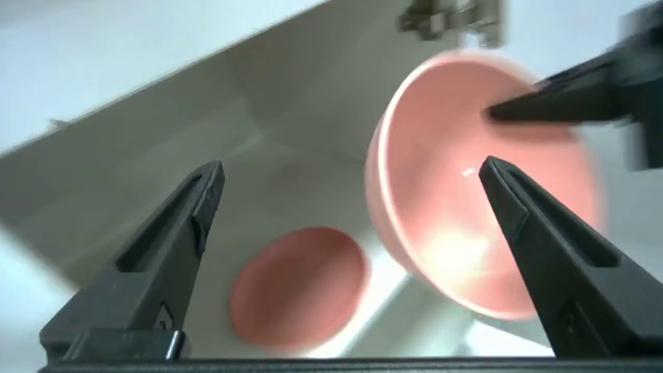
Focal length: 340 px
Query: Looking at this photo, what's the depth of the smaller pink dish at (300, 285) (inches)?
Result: About 15.9 inches.
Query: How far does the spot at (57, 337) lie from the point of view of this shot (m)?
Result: 0.063 meters, roughly.
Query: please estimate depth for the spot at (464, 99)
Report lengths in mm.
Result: I'd say 208 millimeters.
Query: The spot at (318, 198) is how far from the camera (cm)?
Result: Depth: 53.1 centimeters.
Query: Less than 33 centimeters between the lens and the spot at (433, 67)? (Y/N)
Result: Y
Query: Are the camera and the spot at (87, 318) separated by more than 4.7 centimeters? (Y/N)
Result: Y
